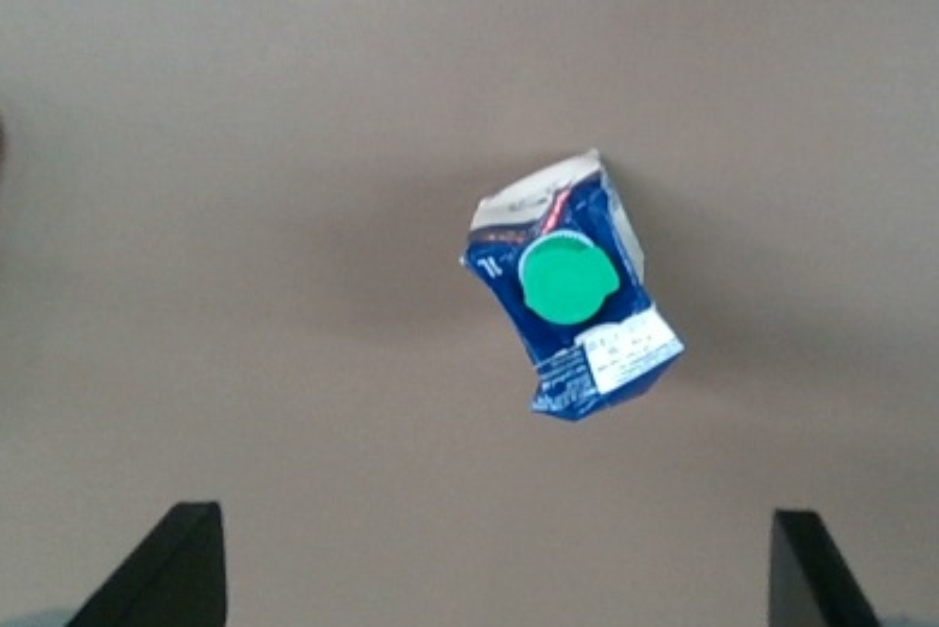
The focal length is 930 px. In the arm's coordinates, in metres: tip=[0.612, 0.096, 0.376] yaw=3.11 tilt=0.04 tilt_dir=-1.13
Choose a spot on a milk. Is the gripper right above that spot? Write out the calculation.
Milk: pixel (572, 294)
Going straight down, the gripper lands at: (543, 314)
Offset right in the image ≈ 0.011 m
Offset up in the image ≈ 0.008 m
Image right, in the arm's axes = (cos(yaw), sin(yaw)) = (cos(3.11), sin(3.11)) = (-1.000, 0.032)
Image up, in the arm's axes = (-sin(yaw), cos(yaw)) = (-0.032, -1.000)
Move = offset right × image right + offset up × image up = 0.011 × (-1.000, 0.032) + 0.008 × (-0.032, -1.000) = (-0.011, -0.008) m
Target = tip + move = (0.612, 0.096) + (-0.011, -0.008) = (0.601, 0.088) m
Length of the move = √((-0.011)² + (-0.008)²) = 0.014 m
Lined up (within 0.02 m)? 0.014 < 0.02, so yes
